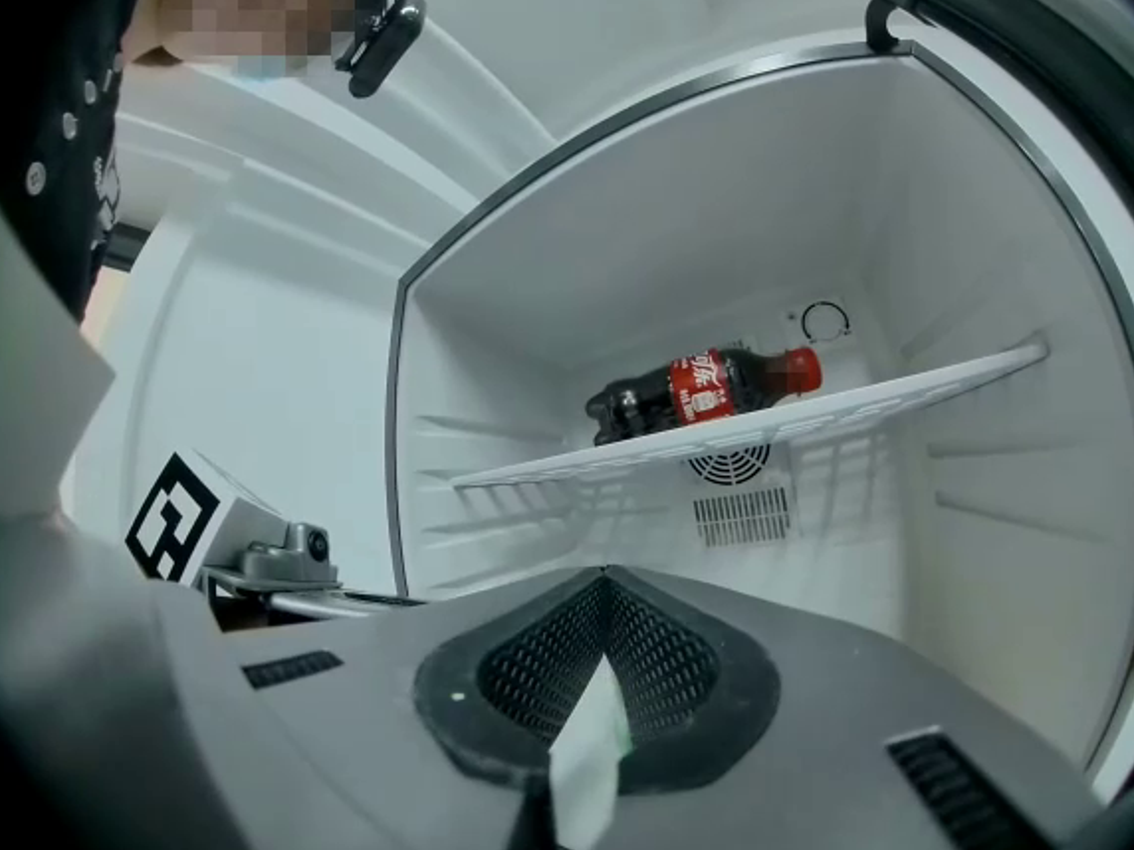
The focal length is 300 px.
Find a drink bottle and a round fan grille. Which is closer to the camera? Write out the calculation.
Drink bottle: at (706, 391), depth ≈ 17.3 cm
Round fan grille: at (730, 462), depth ≈ 26.1 cm
Compare the depths: 17.3 < 26.1
Closer: drink bottle
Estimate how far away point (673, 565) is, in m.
0.288
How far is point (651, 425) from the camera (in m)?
0.200
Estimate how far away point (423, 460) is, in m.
0.192
